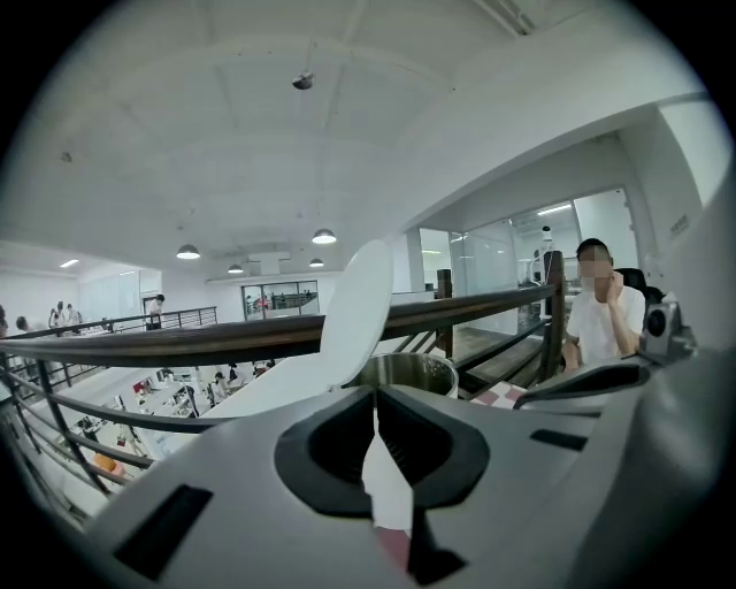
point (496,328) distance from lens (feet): 11.2
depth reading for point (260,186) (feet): 9.2
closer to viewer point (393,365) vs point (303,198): point (393,365)
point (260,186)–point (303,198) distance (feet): 3.2
